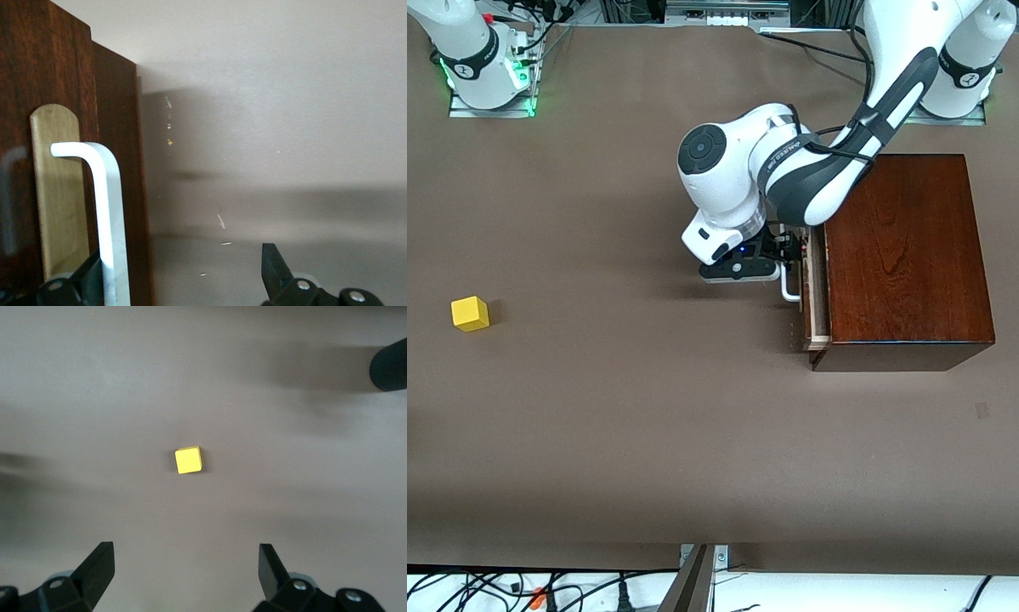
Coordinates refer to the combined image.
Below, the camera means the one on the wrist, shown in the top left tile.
gripper to the white handle seen at column 107, row 211: go left or go right? Answer: Left
